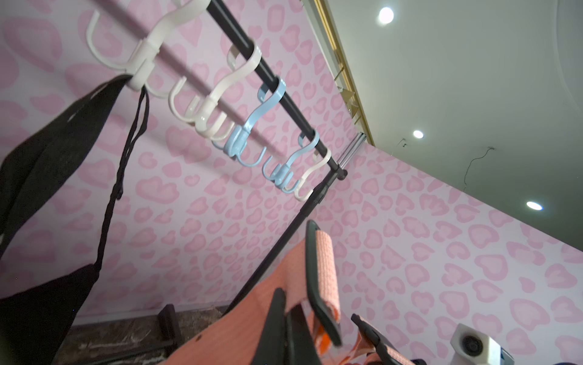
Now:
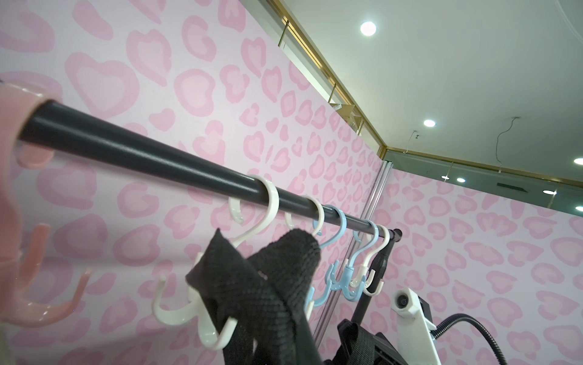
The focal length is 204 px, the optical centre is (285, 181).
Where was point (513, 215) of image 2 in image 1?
[449, 200]
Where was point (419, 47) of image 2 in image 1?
[427, 50]
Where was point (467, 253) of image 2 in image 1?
[403, 224]
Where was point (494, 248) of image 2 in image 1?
[425, 224]
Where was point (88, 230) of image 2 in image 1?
[43, 36]
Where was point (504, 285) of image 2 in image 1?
[423, 255]
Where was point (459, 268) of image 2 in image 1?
[393, 235]
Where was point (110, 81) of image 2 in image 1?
out of view
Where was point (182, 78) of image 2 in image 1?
out of view
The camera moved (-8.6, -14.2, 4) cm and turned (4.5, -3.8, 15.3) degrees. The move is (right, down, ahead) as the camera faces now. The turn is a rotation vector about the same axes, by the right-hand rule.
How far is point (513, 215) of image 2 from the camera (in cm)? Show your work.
In image 1: (449, 200)
Lens distortion: small
Without the rotation = (449, 200) rotated by (-4.5, 3.8, -15.3) degrees = (474, 169)
Parallax in y = 169 − 215 = -46 px
Pixels from centre = 169 − 181 = -12 px
Depth = (focal length × move down − pixels from centre × move ahead) ÷ parallax = (204 × (-14.2) − (-12) × 4) ÷ (-46) = (-2896.8 − (-48)) ÷ (-46) = -2848.8 ÷ (-46) = 61.9 cm
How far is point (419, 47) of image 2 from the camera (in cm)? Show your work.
In image 1: (427, 50)
Lens distortion: small, but non-square pixels can throw off triangulation
Depth by eye ≈ 154.3 cm
